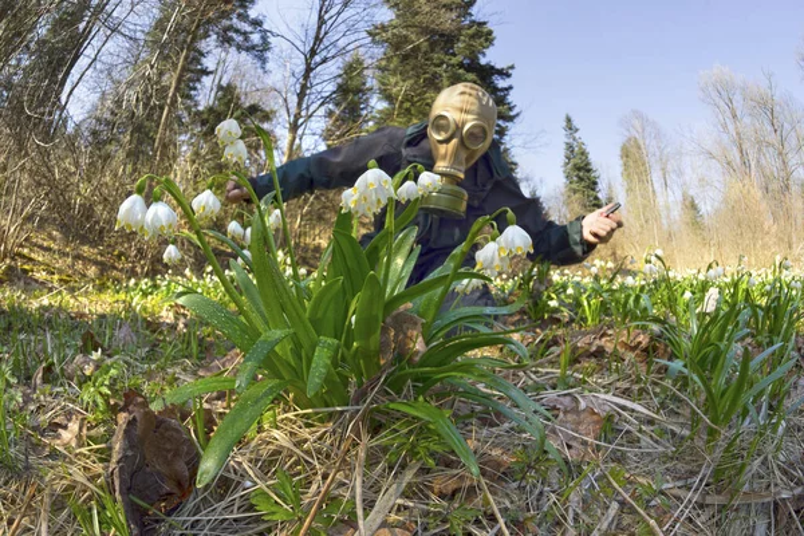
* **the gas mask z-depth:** 1.73 m
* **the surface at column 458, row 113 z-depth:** 1.77 m
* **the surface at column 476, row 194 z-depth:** 1.93 m
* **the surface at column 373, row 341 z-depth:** 0.97 m
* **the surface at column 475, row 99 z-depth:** 1.79 m
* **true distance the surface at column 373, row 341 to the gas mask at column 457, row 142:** 0.89 m
